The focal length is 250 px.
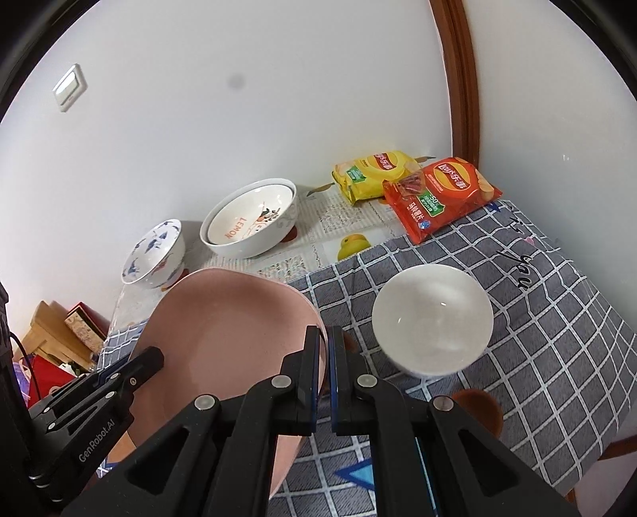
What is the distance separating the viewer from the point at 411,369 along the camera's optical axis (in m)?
0.19

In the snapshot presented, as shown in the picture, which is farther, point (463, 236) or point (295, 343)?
point (463, 236)

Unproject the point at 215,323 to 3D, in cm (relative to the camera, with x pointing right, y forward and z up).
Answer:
(-8.0, 16.6, -3.9)

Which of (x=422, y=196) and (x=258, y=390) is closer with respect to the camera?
(x=258, y=390)

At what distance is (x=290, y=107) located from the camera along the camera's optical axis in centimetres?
40.3

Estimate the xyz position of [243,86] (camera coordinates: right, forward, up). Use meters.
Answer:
(-0.153, 0.348, 0.350)

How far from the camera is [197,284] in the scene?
0.17 m

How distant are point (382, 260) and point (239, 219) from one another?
31.2cm

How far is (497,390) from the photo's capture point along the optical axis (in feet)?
0.61

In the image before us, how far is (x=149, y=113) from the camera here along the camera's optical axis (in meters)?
0.32

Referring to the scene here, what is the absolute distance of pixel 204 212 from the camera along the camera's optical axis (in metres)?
0.51

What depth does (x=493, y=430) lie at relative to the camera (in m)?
0.15

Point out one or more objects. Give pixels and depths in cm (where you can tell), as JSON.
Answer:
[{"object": "desk", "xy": [557, 318]}, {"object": "yellow snack bag", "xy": [372, 172], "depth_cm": 42.5}, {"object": "plain white bowl", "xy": [431, 318], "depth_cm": 25.0}, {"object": "red snack bag", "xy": [438, 196], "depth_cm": 33.1}]

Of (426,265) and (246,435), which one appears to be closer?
(246,435)

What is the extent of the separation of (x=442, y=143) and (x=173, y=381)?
27.35 inches

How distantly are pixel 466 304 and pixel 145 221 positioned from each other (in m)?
0.65

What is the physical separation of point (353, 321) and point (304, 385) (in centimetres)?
22.4

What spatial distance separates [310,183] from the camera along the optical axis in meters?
0.53
